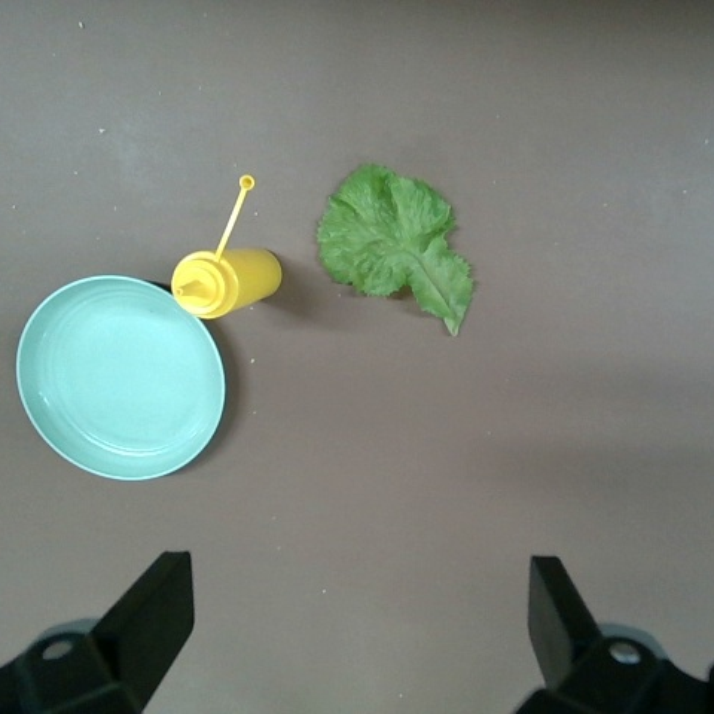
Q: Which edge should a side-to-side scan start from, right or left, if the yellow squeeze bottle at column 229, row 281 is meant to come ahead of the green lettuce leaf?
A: Left.
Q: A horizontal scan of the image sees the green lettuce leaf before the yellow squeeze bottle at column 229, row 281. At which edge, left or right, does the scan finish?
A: Left.
